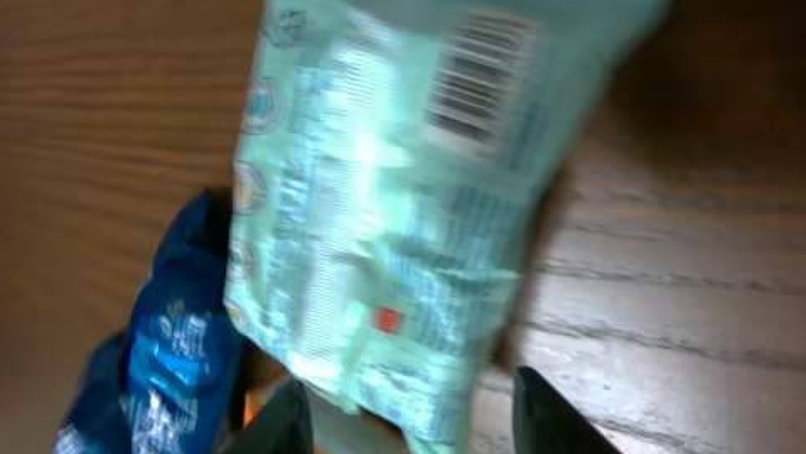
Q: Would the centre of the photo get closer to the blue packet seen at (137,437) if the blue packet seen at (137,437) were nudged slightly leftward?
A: no
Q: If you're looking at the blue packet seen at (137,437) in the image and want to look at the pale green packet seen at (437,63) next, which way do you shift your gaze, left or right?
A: right
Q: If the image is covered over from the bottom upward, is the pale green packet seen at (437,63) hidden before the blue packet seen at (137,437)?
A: no
